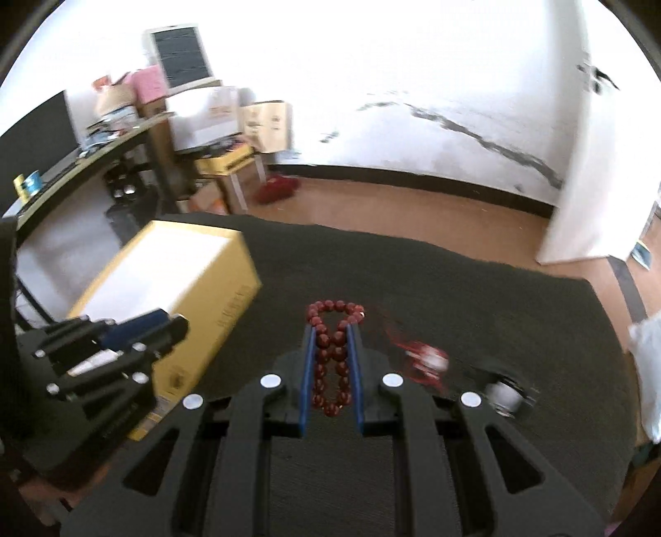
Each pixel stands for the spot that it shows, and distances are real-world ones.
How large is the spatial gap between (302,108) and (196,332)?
1548 millimetres

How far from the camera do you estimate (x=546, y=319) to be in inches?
11.29

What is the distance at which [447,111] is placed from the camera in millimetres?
1075

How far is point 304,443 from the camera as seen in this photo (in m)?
0.228

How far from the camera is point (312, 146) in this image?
1.540 meters

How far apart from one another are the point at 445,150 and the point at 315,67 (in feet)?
3.016

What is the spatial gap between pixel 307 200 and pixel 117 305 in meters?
1.276

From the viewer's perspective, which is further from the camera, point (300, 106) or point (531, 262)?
point (300, 106)

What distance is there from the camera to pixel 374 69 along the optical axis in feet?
3.452

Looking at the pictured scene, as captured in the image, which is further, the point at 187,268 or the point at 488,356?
the point at 187,268

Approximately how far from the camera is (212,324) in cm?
31.3

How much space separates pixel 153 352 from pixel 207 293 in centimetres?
19.0

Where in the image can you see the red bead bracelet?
(333, 355)

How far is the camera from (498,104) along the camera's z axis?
910mm

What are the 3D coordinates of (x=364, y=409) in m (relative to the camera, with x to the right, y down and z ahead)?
(0.010, 0.042, 0.068)

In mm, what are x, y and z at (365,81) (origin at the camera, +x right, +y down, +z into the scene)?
(190, -1068, 1121)

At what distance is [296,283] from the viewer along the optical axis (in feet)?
1.307

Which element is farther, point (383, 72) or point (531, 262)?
point (383, 72)
